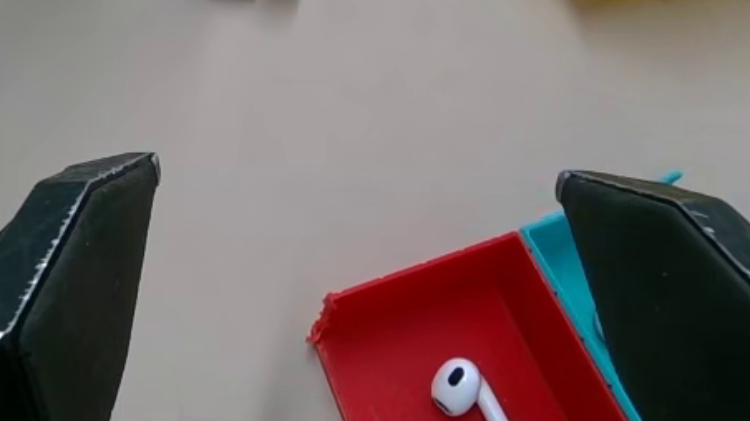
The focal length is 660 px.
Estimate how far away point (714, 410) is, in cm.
6.8
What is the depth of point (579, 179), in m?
0.093
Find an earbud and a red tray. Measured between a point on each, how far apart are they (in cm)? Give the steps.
Earbud: pixel (458, 388), depth ≈ 20.5 cm
Red tray: pixel (480, 304), depth ≈ 23.2 cm
Gap in the image plane ≈ 2.4 cm
Depth gap = 23.2 − 20.5 = 2.7 cm
Distance = √(gap in the image plane² + depth gap²) = √(2.4² + 2.7²) = 3.6 cm
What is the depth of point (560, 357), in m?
0.208
